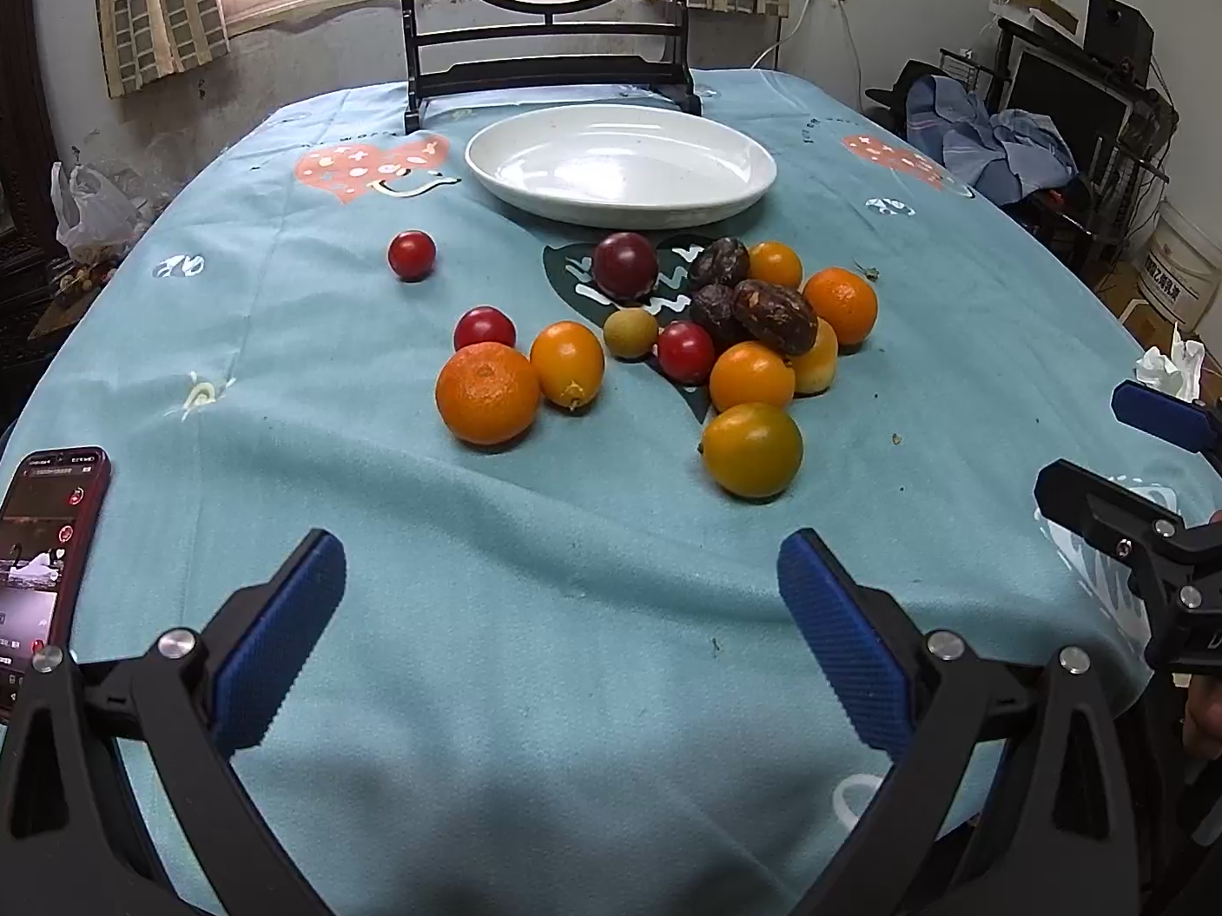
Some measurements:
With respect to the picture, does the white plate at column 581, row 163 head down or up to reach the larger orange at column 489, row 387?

down

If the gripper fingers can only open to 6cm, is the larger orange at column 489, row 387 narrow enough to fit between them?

Yes.

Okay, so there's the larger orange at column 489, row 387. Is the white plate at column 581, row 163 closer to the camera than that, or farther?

farther

